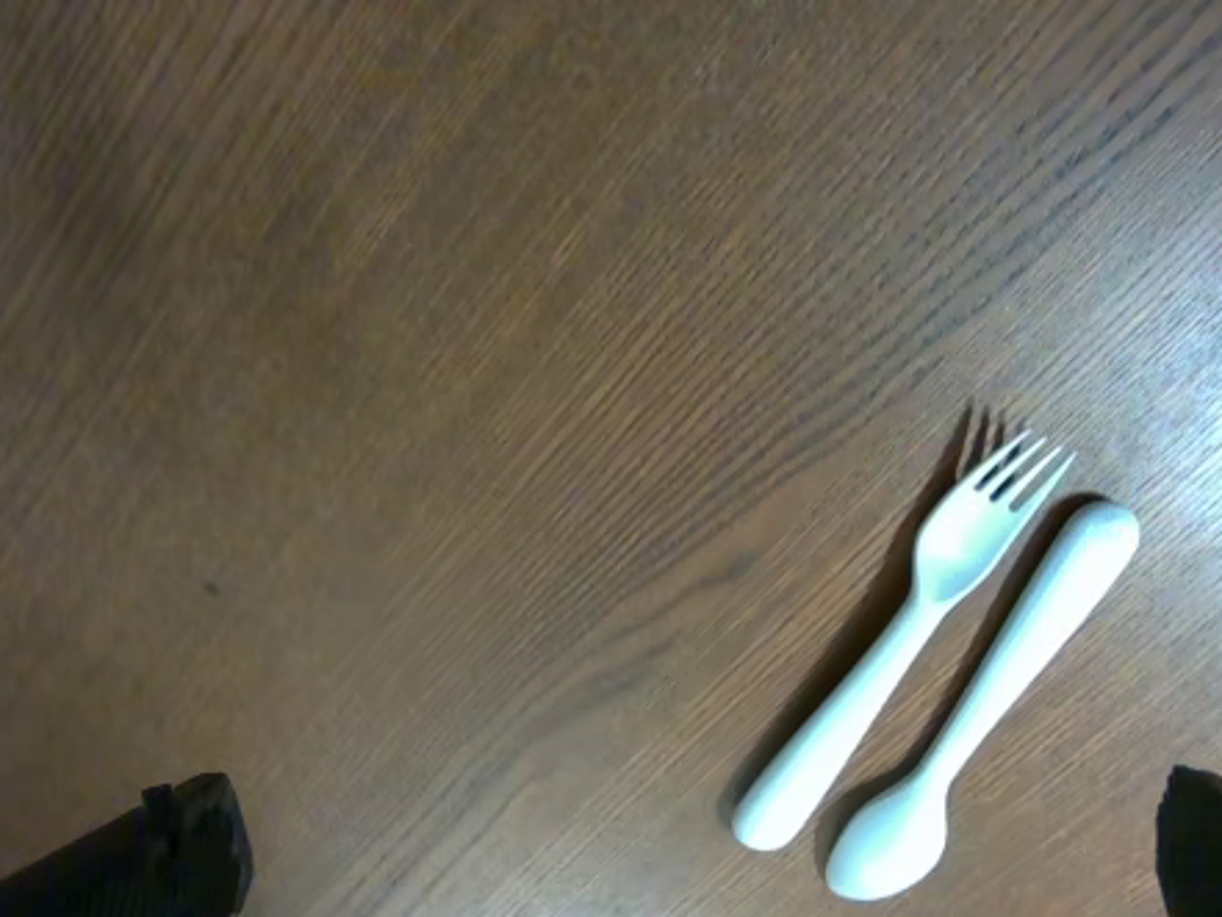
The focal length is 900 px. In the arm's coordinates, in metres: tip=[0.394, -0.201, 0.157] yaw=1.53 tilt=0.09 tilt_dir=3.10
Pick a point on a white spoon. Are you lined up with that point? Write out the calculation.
White spoon: pixel (893, 835)
Spot straight below the gripper: (682, 427)
Error right in the picture ~ 0.070 m
Error up in the picture ~ -0.134 m
Picture right, in the arm's axes = (cos(yaw), sin(yaw)) = (cos(1.53), sin(1.53)) = (0.041, 0.999)
Picture up, in the arm's axes = (-sin(yaw), cos(yaw)) = (-0.999, 0.041)
Move = error right * picture right + error up * picture up = 0.070 * (0.041, 0.999) + (-0.134) * (-0.999, 0.041) = (0.137, 0.064) m
Target = tip + move = (0.394, -0.201) + (0.137, 0.064) = (0.531, -0.137) m
Distance to move = sqrt(0.137**2 + 0.064**2) = 0.151 m
Lined up (within 0.02 m)? 0.151 >= 0.02, so no
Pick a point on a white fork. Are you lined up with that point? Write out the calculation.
White fork: pixel (968, 536)
Spot straight below the gripper: (682, 427)
Error right in the picture ~ 0.081 m
Error up in the picture ~ -0.030 m
Picture right, in the arm's axes = (cos(yaw), sin(yaw)) = (cos(1.53), sin(1.53)) = (0.041, 0.999)
Picture up, in the arm's axes = (-sin(yaw), cos(yaw)) = (-0.999, 0.041)
Move = error right * picture right + error up * picture up = 0.081 * (0.041, 0.999) + (-0.030) * (-0.999, 0.041) = (0.033, 0.080) m
Target = tip + move = (0.394, -0.201) + (0.033, 0.080) = (0.427, -0.121) m
Distance to move = sqrt(0.033**2 + 0.080**2) = 0.087 m
Lined up (within 0.02 m)? 0.087 >= 0.02, so no
